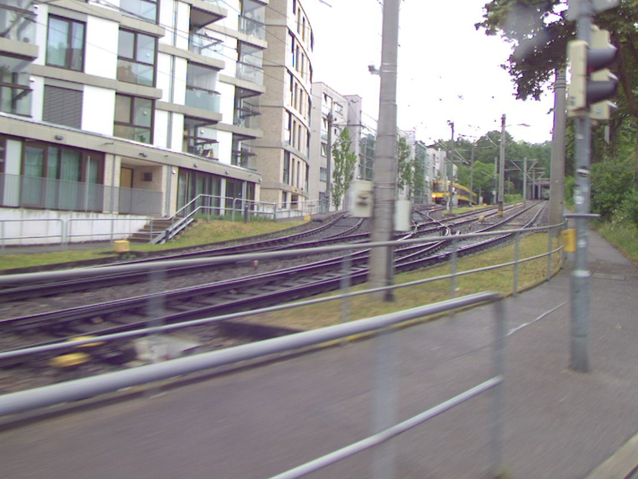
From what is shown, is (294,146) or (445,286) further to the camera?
(294,146)

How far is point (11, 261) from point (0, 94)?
452 inches

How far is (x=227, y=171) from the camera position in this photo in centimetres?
3296

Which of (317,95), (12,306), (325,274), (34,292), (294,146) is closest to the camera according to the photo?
(12,306)

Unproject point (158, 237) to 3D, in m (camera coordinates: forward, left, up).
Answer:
(21.42, 5.92, 0.06)

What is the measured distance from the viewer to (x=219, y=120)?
34849mm

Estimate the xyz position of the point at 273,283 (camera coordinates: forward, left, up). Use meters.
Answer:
(11.77, 0.91, -0.82)

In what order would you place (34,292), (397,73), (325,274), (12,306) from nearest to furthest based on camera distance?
(397,73) → (12,306) → (34,292) → (325,274)

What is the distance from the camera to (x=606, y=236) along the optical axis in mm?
21830

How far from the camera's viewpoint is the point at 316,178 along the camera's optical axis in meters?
65.4

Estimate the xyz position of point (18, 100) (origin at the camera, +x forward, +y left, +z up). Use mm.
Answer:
(22108, 11811, 5238)

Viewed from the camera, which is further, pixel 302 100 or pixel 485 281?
pixel 302 100

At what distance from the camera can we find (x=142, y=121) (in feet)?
86.1

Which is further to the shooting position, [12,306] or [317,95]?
[317,95]

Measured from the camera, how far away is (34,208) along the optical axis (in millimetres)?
19322

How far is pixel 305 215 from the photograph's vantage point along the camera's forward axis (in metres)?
33.3

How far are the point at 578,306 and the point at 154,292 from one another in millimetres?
6138

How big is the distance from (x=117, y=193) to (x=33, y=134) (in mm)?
4761

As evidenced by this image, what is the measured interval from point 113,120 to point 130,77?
13.6ft

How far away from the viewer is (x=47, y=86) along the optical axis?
22930 mm

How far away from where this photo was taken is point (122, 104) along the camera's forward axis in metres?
28.3

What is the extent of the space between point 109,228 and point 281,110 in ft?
75.7

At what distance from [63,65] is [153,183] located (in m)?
6.47
